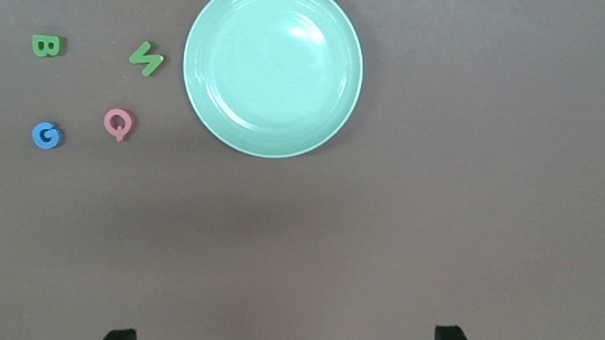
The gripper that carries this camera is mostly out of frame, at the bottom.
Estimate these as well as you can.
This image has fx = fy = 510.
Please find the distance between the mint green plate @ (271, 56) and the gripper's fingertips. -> Approx. 45 cm
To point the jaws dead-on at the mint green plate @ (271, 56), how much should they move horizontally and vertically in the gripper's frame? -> Left by 4 cm, up by 12 cm
